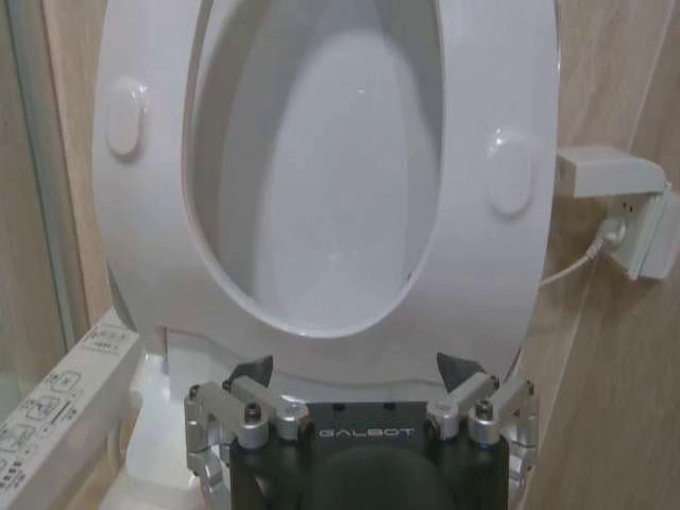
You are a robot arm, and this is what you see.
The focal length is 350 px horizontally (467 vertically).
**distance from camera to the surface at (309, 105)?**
about 34.3 centimeters

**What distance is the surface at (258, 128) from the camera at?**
about 34.2 centimeters

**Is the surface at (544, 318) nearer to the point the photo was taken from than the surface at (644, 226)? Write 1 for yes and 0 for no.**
0

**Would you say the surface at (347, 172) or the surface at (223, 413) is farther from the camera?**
the surface at (347, 172)

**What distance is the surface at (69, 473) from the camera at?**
about 32.8 centimeters

